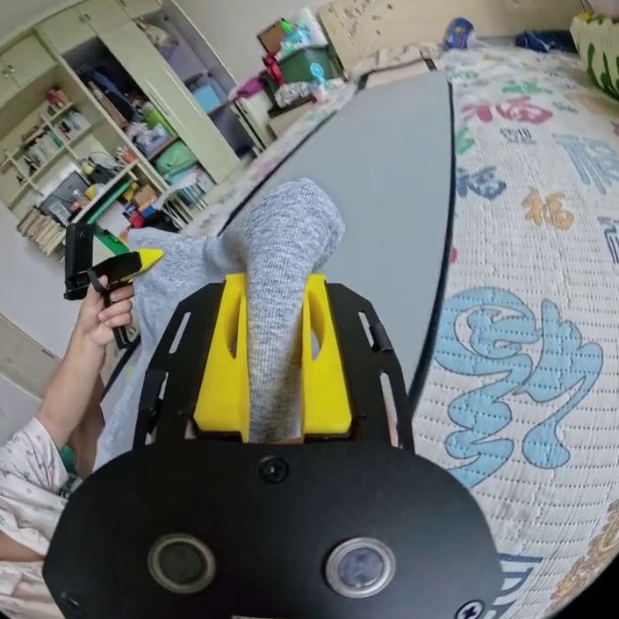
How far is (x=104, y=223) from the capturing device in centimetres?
269.6

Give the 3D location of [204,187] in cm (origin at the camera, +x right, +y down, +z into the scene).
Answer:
(-170.6, -198.4, 344.6)

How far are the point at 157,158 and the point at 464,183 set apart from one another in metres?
4.056

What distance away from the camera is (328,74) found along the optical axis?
1.959 m

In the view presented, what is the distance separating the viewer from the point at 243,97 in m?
2.418

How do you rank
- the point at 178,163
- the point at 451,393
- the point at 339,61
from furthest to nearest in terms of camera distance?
the point at 178,163
the point at 339,61
the point at 451,393

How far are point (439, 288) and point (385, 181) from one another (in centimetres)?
35.3

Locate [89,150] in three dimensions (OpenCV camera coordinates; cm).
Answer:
(-350.0, -247.4, 234.2)

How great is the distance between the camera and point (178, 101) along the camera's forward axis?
8.259 feet

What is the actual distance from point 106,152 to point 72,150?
1.985 ft

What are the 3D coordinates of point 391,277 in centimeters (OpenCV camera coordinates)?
(13.8, -5.2, 40.1)

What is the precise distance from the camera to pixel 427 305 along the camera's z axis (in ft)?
1.132

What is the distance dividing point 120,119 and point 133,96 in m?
0.566

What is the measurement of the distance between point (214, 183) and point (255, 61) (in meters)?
2.077

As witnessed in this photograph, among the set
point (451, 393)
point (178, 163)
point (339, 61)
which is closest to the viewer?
point (451, 393)

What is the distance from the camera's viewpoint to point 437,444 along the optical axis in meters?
0.244

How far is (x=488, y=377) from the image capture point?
0.254 meters

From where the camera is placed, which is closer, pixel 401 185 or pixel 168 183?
pixel 401 185

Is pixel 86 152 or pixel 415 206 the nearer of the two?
pixel 415 206

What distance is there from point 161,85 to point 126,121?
776 mm

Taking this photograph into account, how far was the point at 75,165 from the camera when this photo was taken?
224.1 centimetres

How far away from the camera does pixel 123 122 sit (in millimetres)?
2166

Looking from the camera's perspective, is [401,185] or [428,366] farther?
[401,185]
